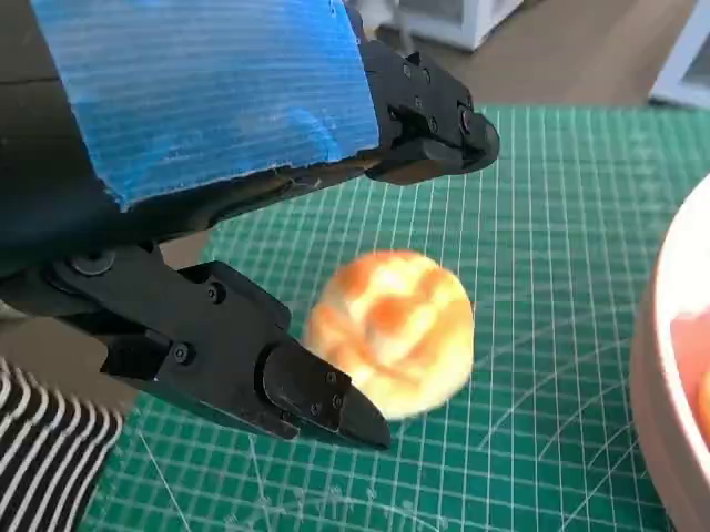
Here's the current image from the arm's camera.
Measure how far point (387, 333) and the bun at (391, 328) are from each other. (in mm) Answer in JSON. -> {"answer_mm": 2}
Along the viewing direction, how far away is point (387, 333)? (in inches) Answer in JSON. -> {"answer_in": 7}
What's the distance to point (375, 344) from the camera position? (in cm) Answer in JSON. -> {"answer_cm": 18}
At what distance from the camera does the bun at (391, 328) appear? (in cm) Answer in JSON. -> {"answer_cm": 18}
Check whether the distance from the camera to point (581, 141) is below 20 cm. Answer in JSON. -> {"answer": false}
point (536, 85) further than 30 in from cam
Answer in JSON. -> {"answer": true}
